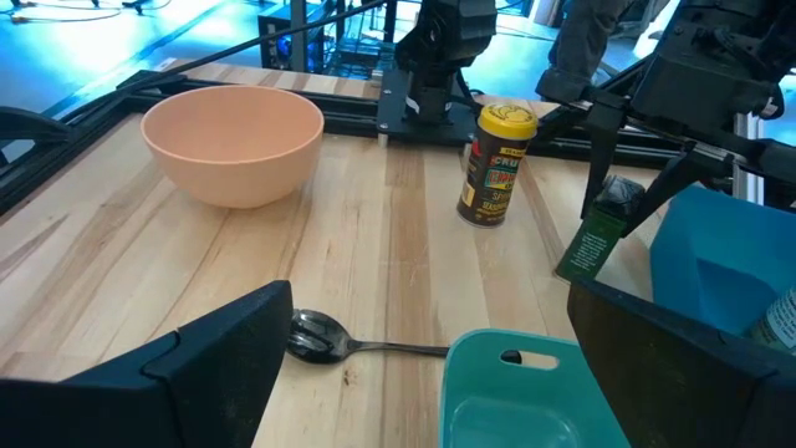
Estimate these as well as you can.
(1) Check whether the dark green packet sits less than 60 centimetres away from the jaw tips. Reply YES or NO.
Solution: YES
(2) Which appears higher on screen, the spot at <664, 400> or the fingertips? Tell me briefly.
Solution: The fingertips are higher in the frame.
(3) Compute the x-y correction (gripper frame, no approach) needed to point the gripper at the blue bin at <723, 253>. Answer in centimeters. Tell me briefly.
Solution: It's 29.9 centimetres right and 9.8 centimetres down.
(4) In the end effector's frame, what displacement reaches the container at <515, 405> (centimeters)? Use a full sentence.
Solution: Relative to the gripper's fingertips, the container at <515, 405> is positioned 6.0 centimetres right, 13.2 centimetres down and 9.9 centimetres forward.
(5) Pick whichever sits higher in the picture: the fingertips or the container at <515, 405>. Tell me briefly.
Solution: In the picture, the fingertips appear higher than the container at <515, 405>.
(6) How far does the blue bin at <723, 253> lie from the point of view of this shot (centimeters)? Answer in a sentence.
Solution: The distance from the camera to the blue bin at <723, 253> comes out to 38.3 centimetres.
